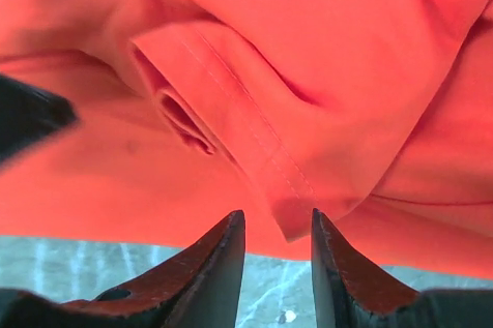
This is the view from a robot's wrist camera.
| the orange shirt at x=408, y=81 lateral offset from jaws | Right by 45 mm. |
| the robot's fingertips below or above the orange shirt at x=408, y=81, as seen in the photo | Below. |
